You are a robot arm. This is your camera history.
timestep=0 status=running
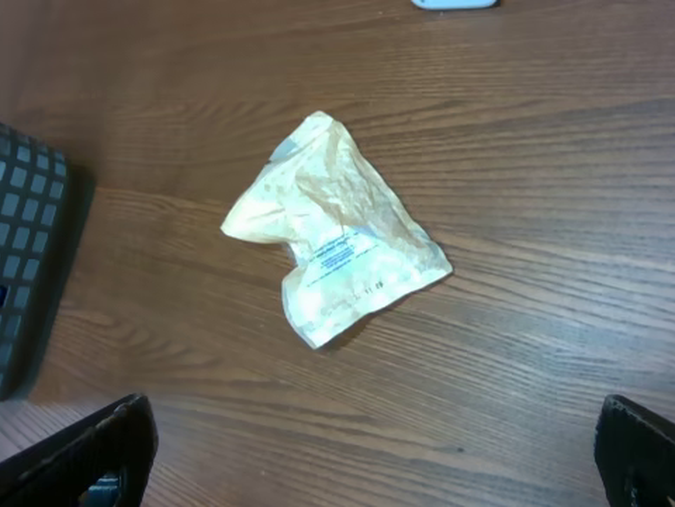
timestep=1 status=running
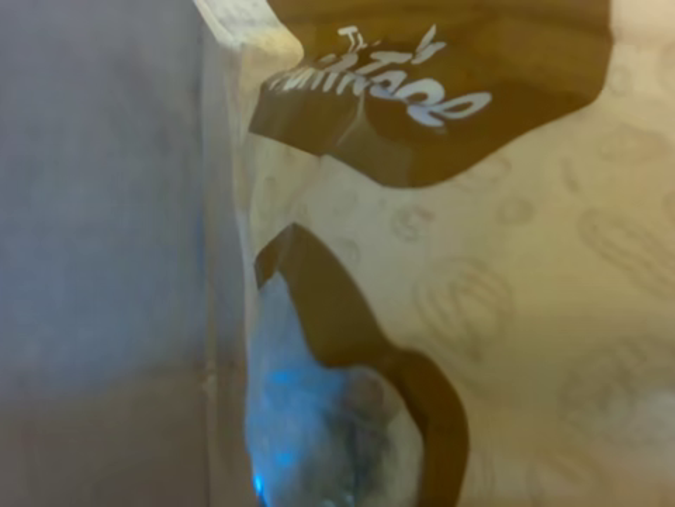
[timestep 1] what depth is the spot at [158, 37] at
The range from the camera to the spot at [158, 37] is 15.2 cm.
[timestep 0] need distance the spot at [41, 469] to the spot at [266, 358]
Measured point to point, the spot at [41, 469] and the spot at [266, 358] are 38.5 cm apart.
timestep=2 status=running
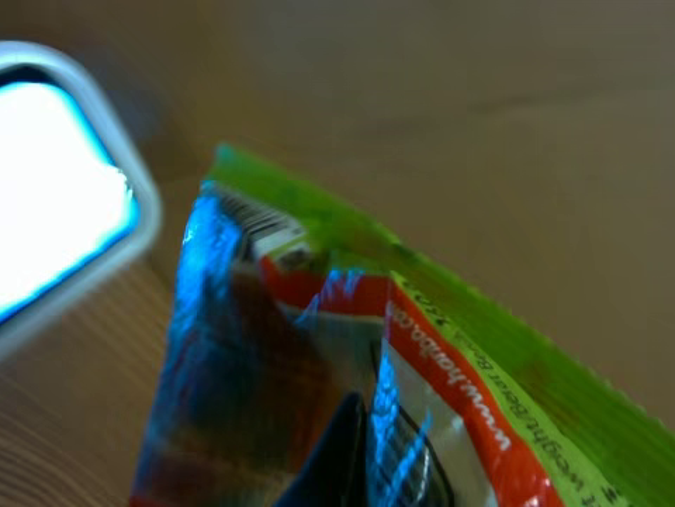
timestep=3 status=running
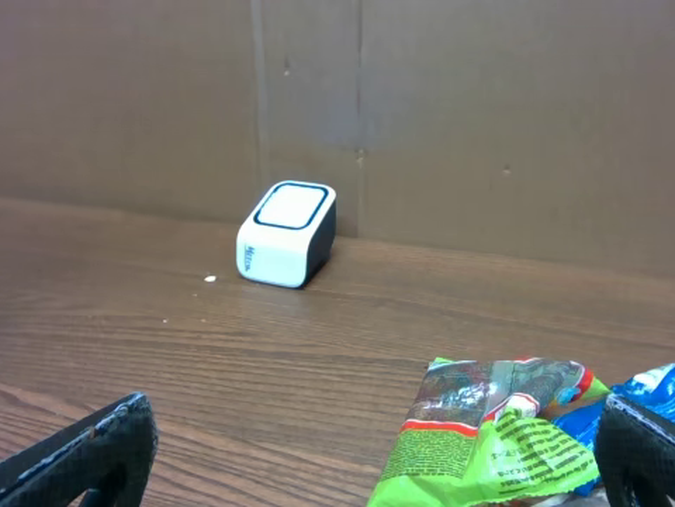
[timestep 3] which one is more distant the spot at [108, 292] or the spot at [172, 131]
Comparing the spot at [108, 292] with the spot at [172, 131], the object at greater depth is the spot at [172, 131].
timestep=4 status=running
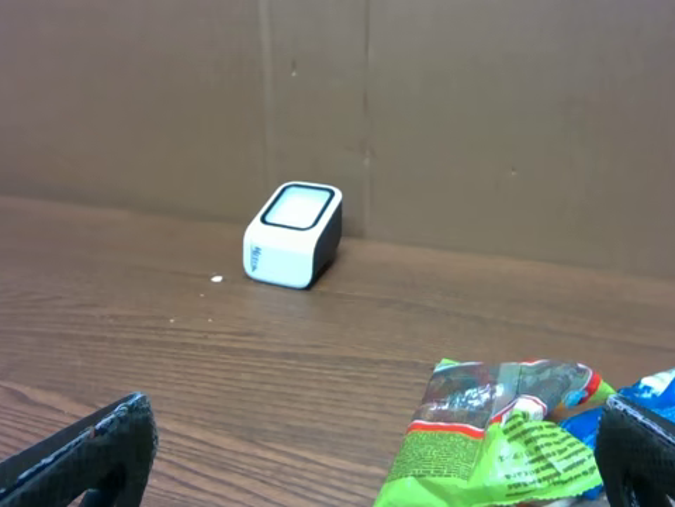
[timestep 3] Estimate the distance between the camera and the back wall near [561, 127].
The back wall near [561, 127] lies at roughly 51.1 cm from the camera.
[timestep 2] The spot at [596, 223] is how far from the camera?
The depth at the spot at [596, 223] is 23.9 cm.
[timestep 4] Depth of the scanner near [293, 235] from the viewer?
The scanner near [293, 235] is at a depth of 51.1 cm.
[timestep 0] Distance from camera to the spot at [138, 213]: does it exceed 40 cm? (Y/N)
Y
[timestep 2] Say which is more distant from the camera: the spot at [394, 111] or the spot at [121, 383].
From the camera's viewpoint, the farther of the spot at [394, 111] and the spot at [121, 383] is the spot at [121, 383].
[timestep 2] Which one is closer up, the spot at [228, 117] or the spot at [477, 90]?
Of the spot at [228, 117] and the spot at [477, 90], the camera is closer to the spot at [477, 90].
